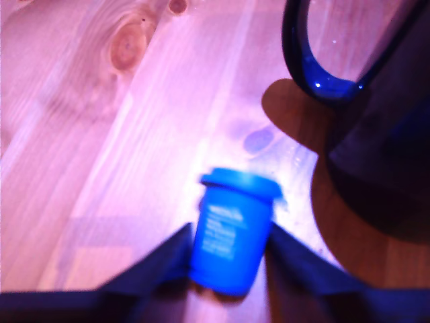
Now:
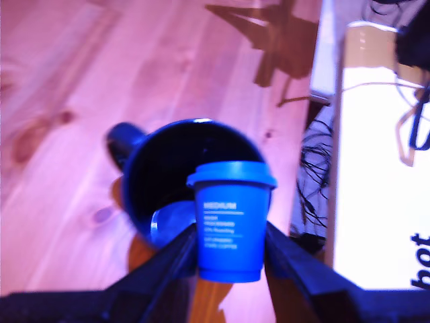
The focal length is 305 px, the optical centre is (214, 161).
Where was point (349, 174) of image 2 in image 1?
out of view
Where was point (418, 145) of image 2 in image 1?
out of view
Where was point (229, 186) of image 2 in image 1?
moved
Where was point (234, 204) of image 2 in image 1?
moved
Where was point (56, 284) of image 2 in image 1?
hidden
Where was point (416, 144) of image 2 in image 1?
out of view
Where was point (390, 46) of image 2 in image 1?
out of view
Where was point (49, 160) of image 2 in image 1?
[165, 63]
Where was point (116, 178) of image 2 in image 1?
[268, 83]
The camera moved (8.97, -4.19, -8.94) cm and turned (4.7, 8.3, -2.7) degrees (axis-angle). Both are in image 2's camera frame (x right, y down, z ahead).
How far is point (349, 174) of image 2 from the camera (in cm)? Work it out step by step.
In image 1: out of view, so can't triangulate
Depth ≈ 27.5 cm
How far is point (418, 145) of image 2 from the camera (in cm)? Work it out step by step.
In image 1: out of view, so can't triangulate
Depth ≈ 29.8 cm
